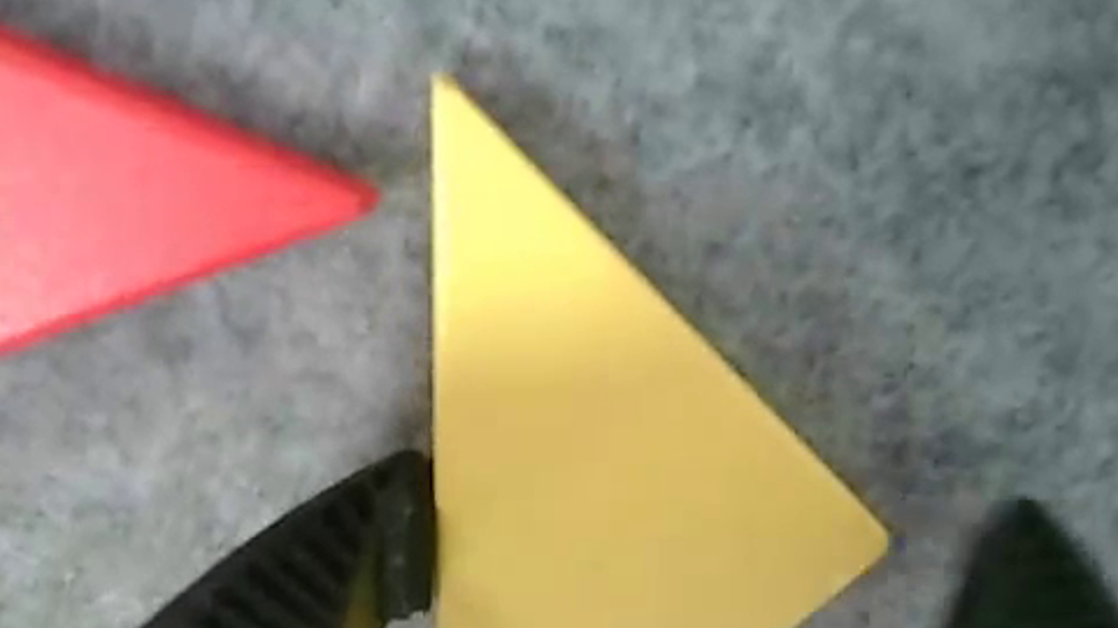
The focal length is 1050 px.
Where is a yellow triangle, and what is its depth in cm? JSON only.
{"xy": [645, 529], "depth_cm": 11.5}
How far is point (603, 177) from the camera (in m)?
0.11
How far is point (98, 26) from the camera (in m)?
0.10
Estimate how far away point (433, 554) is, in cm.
11.3
